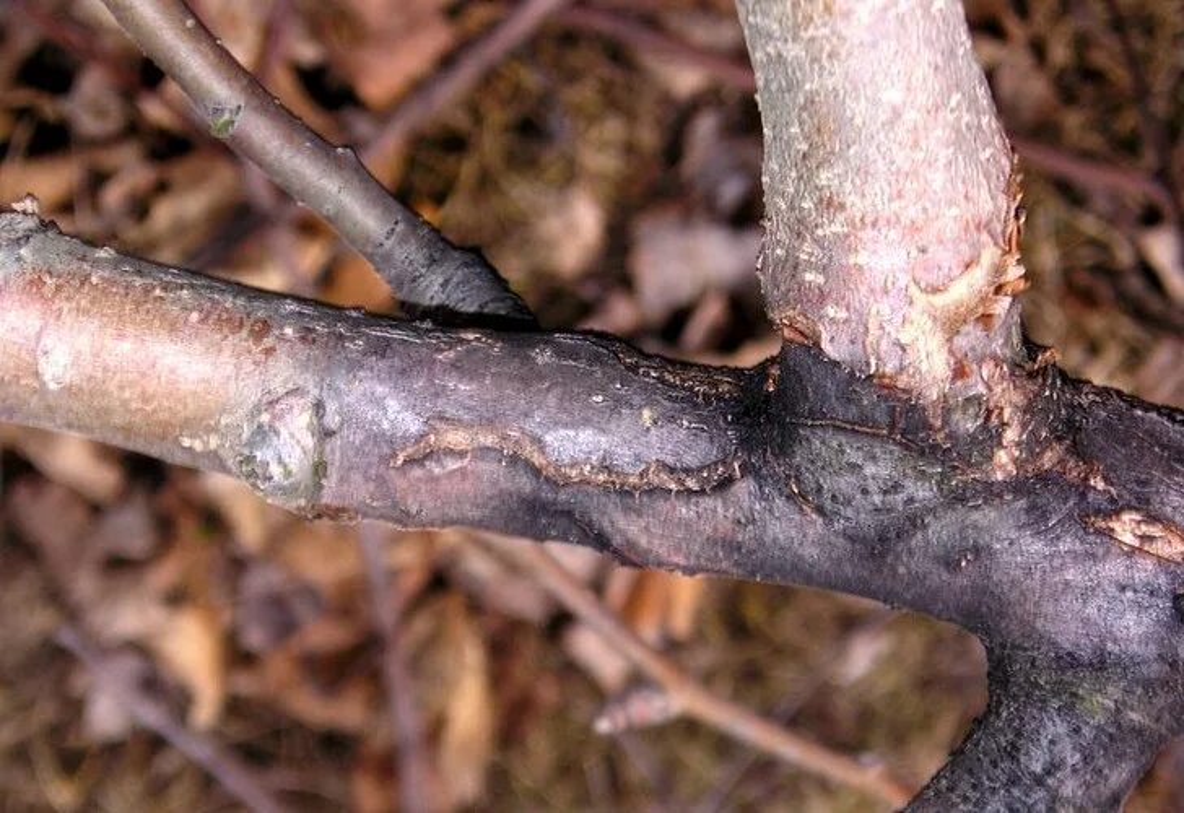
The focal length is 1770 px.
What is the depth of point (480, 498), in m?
0.223
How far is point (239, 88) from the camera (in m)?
0.219
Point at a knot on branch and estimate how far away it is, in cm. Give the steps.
Location: (285, 449)
Endpoints: (280, 503), (290, 391)
Size in pixels = √((290 − 280)² + (503 − 391)²) = 112 px
Physical size ≈ 1.4 cm
Distance from the camera = focal length × physical size ÷ size in pixels = 1770 × 1.4 ÷ 112 = 22.1 cm
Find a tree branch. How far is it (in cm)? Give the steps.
Location: (693, 690)
Endpoints: (491, 540), (901, 804)
Size in pixels = √((901 − 491)² + (804 − 540)²) = 488 px
Physical size ≈ 10.1 cm
Distance from the camera = focal length × physical size ÷ size in pixels = 1770 × 10.1 ÷ 488 = 36.6 cm
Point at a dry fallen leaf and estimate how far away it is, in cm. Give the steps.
Location: (195, 660)
Endpoints: (182, 607), (212, 727)
Size in pixels = √((212 − 182)² + (727 − 607)²) = 124 px
Physical size ≈ 3.1 cm
Distance from the camera = focal length × physical size ÷ size in pixels = 1770 × 3.1 ÷ 124 = 44.2 cm
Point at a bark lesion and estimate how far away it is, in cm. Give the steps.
Location: (566, 472)
Endpoints: (400, 449), (742, 475)
Size in pixels = √((742 − 400)² + (475 − 449)²) = 343 px
Physical size ≈ 4.3 cm
Distance from the camera = focal length × physical size ÷ size in pixels = 1770 × 4.3 ÷ 343 = 22.2 cm
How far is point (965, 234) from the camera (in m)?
0.203
